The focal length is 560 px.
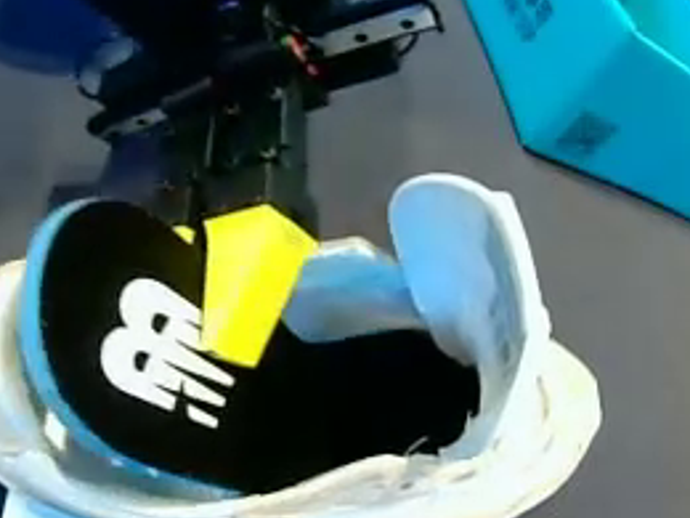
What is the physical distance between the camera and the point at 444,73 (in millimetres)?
444

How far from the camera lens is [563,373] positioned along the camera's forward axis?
9.63 inches

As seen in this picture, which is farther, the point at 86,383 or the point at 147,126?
the point at 147,126

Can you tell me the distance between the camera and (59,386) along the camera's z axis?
3.87 inches

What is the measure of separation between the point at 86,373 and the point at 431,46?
1.416 feet

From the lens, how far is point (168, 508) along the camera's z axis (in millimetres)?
134

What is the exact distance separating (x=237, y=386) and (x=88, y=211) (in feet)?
0.197

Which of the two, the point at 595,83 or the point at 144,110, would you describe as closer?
the point at 144,110

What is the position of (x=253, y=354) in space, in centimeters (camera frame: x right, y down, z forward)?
(-2.4, 2.5, 14.3)

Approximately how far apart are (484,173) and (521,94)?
4.00 inches

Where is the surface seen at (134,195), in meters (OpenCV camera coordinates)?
(-0.109, -0.036, 0.277)

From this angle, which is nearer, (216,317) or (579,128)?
(216,317)

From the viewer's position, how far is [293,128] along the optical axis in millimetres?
159

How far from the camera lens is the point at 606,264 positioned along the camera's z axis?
0.408 meters

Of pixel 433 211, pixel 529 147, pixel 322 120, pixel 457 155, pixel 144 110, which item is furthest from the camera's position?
pixel 529 147

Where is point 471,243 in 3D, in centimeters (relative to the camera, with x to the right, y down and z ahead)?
(2.9, -0.4, 12.7)

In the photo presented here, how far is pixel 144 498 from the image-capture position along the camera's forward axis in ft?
0.437

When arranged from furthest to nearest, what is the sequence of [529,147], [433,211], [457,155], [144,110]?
1. [529,147]
2. [457,155]
3. [144,110]
4. [433,211]

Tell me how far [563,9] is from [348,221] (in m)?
0.261

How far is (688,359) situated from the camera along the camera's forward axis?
0.406 metres

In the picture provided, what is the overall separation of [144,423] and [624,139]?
0.435 m

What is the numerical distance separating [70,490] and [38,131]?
22.7 cm

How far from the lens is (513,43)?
453mm
